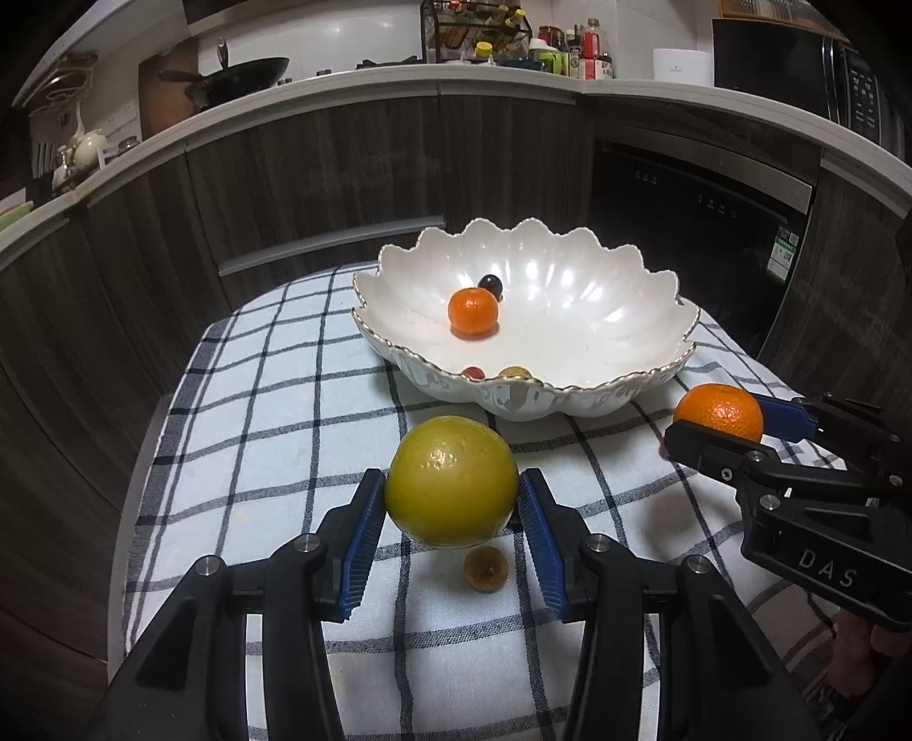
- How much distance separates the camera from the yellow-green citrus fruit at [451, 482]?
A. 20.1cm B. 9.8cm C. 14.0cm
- B
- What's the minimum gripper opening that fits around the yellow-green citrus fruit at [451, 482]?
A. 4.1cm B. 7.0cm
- A
